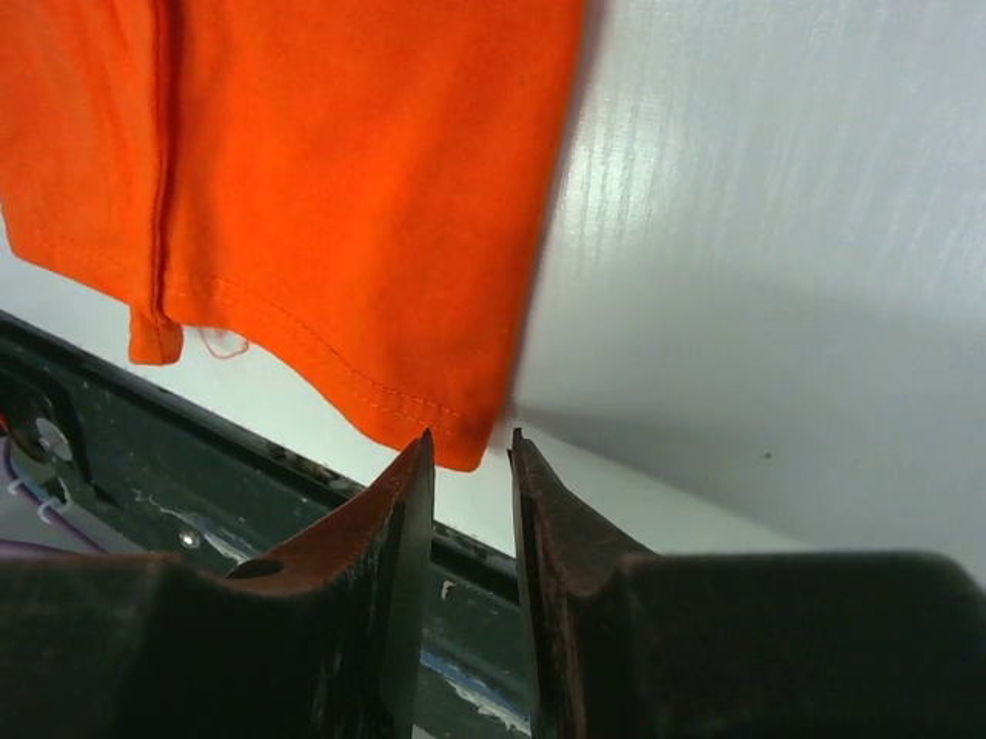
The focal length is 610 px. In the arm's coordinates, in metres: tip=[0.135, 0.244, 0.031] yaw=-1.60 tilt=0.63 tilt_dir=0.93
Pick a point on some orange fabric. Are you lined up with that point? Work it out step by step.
Orange fabric: at (313, 177)
Going straight down, the gripper lands at: (519, 403)
Error right in the image ≈ -0.060 m
Error up in the image ≈ 0.055 m
Image right, in the arm's axes = (cos(yaw), sin(yaw)) = (cos(-1.60), sin(-1.60)) = (-0.029, -1.000)
Image up, in the arm's axes = (-sin(yaw), cos(yaw)) = (1.000, -0.029)
Move = error right × image right + error up × image up = -0.060 × (-0.029, -1.000) + 0.055 × (1.000, -0.029) = (0.057, 0.058) m
New position = tip + move = (0.135, 0.244) + (0.057, 0.058) = (0.192, 0.302) m
Length of the move = √(0.057² + 0.058²) = 0.081 m
Lined up (within 0.02 m)? 0.081 ≥ 0.02, so no
